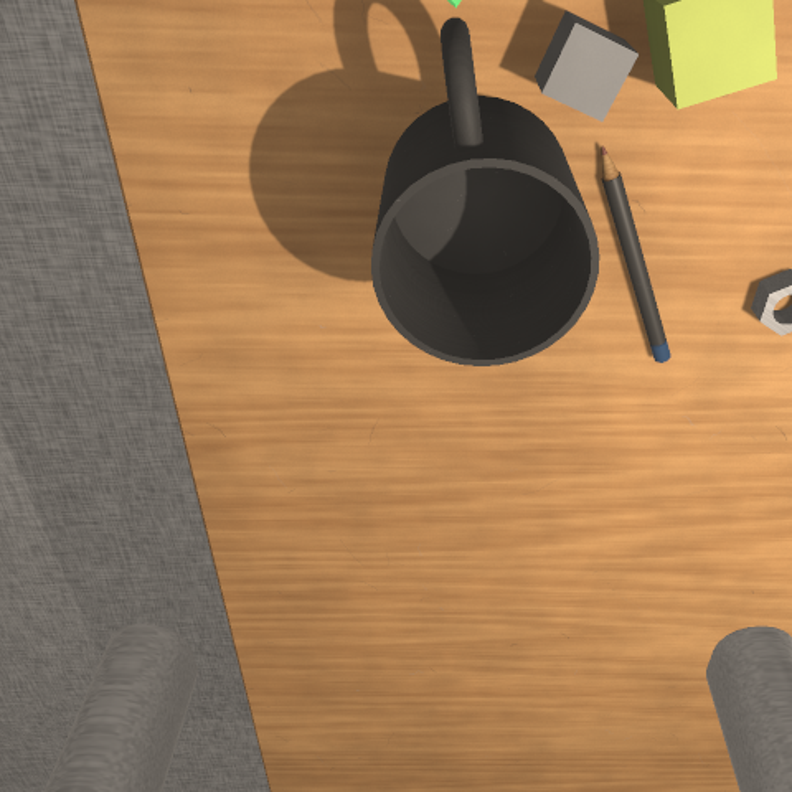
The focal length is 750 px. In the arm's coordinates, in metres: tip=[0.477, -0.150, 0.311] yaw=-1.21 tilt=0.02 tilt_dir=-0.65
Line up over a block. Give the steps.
Block: pixel (584, 66)
Where the gripper would land: (444, 137)
Offset right in the image ≈ 0.052 m
Offset up in the image ≈ 0.034 m
Image right, in the arm's axes = (cos(yaw), sin(yaw)) = (cos(-1.21), sin(-1.21)) = (0.353, -0.936)
Image up, in the arm's axes = (-sin(yaw), cos(yaw)) = (0.936, 0.353)
Move = offset right * image right + offset up * image up = 0.052 * (0.353, -0.936) + 0.034 * (0.936, 0.353) = (0.050, -0.037) m
New position = tip + move = (0.477, -0.150) + (0.050, -0.037) = (0.527, -0.187) m
Distance to move = sqrt(0.050^2 + (-0.037)^2) = 0.062 m
Lined up to begin with (within 0.02 m)? 0.062 >= 0.02, so no
